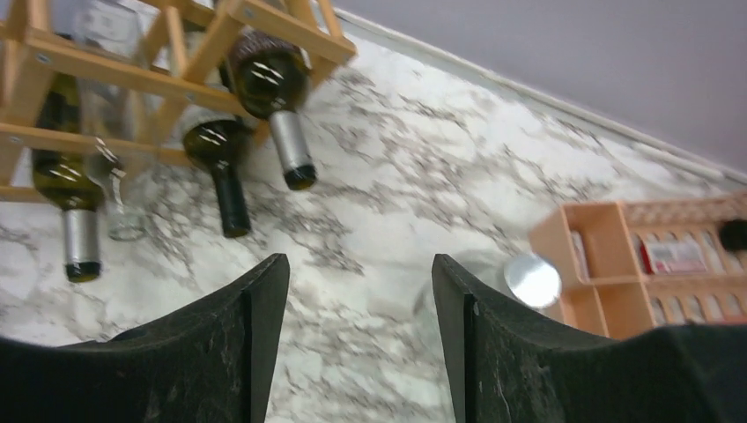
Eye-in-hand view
1. Along the tool's pointing axis, how far past the tip is the wine bottle at (x=265, y=59)?
Options: 513 millimeters | 247 millimeters | 2205 millimeters | 1063 millimeters
247 millimeters
2. Distance from the jaw tips to the wine rack at (x=40, y=55) along the approach axis?
Options: 71 millimeters | 184 millimeters | 114 millimeters
184 millimeters
3. Based on this wrist cam shot, is the wine bottle at (x=265, y=59) left of where the TCP is now?
Options: No | Yes
Yes
4. Does reaching the wine rack at (x=40, y=55) mean moving the hand left or right?
Options: left | right
left
